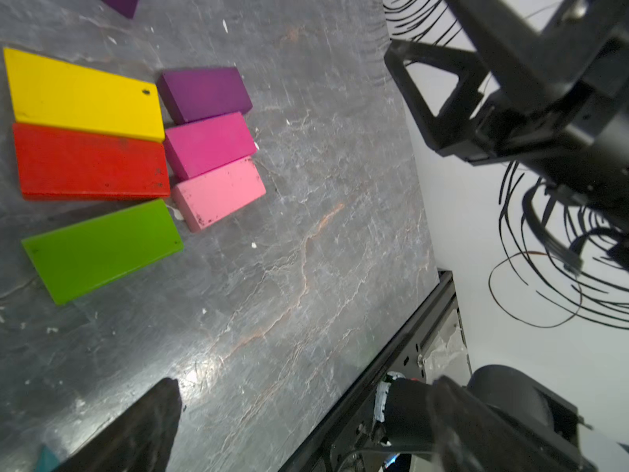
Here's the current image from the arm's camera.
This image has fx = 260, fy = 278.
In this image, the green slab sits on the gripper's left.
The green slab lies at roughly 5 inches from the camera.
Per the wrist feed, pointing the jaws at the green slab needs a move up.
